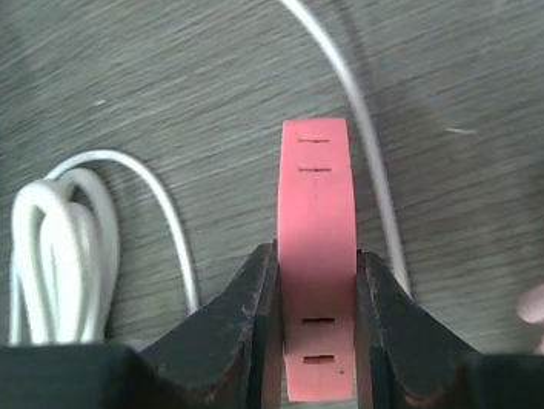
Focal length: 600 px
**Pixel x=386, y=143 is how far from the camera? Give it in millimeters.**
191 mm.

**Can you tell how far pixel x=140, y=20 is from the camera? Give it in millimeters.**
231 mm.

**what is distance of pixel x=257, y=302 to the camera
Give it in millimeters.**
108 mm.

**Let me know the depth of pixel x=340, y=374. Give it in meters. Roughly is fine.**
0.14 m.

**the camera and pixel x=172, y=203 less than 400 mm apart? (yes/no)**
Yes.

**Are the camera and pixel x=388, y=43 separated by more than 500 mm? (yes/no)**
No.

